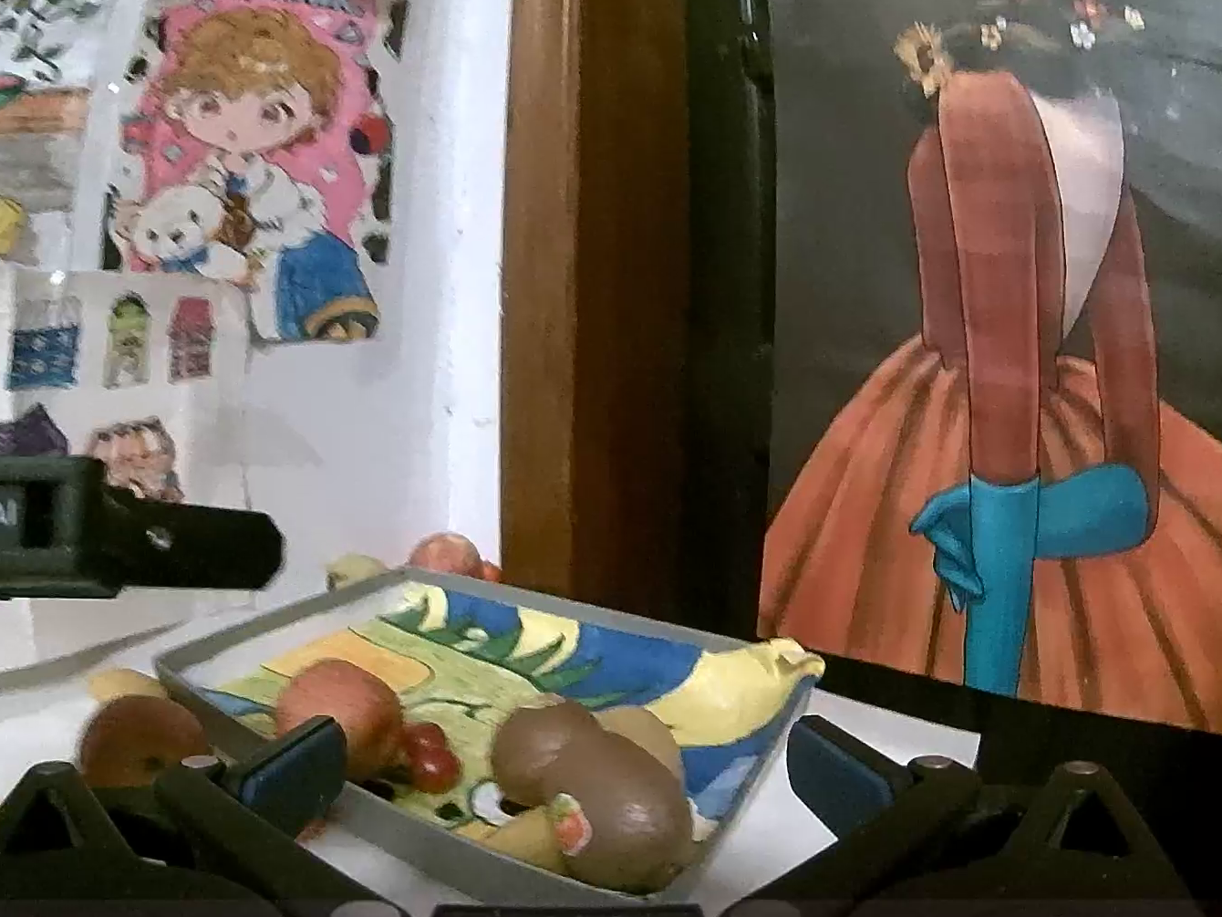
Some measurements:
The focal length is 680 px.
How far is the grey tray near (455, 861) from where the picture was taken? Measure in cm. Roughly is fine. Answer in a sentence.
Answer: The estimated depth of the grey tray near (455, 861) from the camera is 25 centimeters.
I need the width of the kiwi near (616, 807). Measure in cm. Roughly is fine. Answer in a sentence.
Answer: The kiwi near (616, 807) is approximately 5 centimeters in width.
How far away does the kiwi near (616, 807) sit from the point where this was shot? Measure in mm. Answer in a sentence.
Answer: Looking through the camera, the kiwi near (616, 807) is about 219 millimeters away.
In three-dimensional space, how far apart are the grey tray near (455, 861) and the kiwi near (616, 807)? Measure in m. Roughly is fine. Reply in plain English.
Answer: Straight-line distance, the grey tray near (455, 861) to the kiwi near (616, 807): 0.08 meters.
